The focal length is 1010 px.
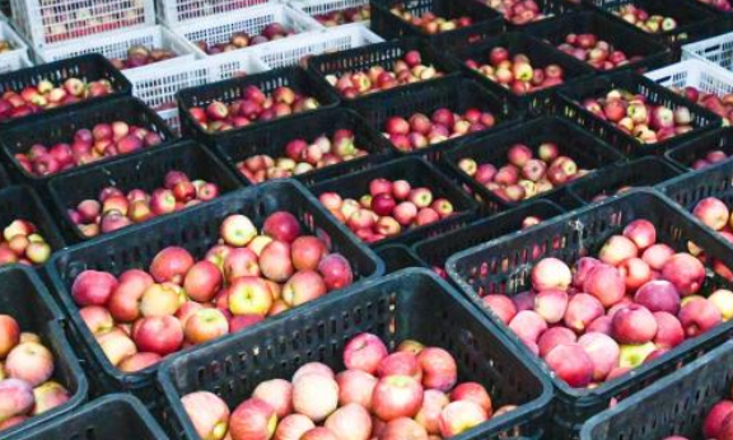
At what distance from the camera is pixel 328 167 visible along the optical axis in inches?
116

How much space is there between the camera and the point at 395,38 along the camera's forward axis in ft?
12.8

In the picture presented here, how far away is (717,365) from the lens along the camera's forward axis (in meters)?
1.90

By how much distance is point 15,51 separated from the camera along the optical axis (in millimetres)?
3966

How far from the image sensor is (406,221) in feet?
9.36

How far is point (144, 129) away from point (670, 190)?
5.83 ft

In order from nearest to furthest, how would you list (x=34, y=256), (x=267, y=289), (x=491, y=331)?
(x=491, y=331) < (x=267, y=289) < (x=34, y=256)

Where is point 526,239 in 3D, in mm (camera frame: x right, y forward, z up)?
(364, 2283, -45)

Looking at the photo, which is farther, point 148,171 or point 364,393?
point 148,171

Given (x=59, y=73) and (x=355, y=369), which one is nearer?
(x=355, y=369)

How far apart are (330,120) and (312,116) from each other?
0.23 ft

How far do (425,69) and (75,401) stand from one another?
2255 mm

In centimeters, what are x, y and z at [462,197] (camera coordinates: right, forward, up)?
(27, 286, 6)

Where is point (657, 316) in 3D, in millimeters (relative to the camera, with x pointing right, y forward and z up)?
(624, 2134, -206)

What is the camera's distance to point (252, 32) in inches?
171

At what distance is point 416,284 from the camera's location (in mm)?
2141

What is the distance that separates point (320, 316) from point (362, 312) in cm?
10

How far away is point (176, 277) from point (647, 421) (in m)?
1.12

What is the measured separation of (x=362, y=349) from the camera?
206cm

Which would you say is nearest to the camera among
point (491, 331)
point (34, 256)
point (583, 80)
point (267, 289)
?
point (491, 331)

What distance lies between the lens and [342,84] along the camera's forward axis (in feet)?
12.1

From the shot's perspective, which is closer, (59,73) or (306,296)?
(306,296)

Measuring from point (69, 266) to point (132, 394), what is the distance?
53cm
